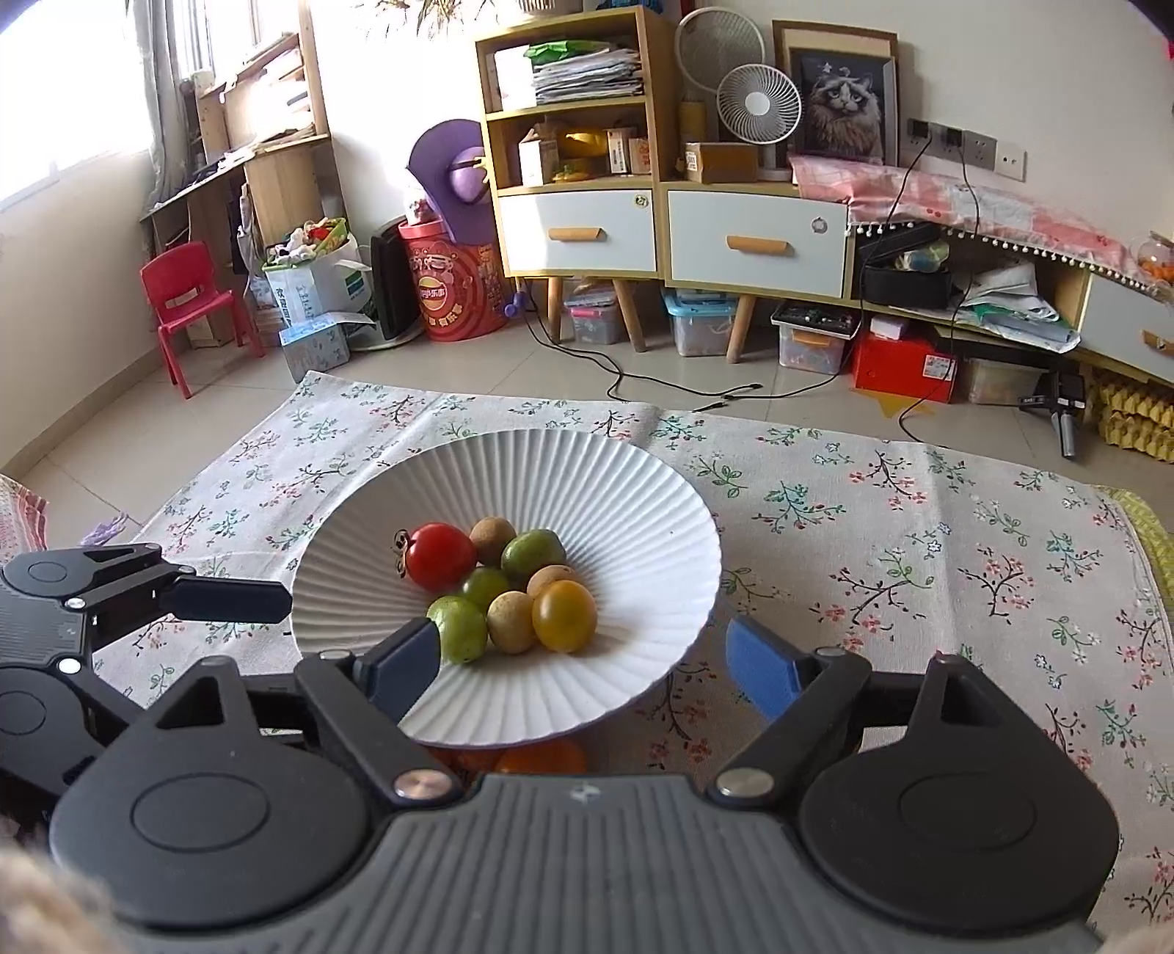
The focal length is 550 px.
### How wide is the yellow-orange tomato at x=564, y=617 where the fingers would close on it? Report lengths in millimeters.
28mm

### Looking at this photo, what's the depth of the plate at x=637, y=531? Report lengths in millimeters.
282mm

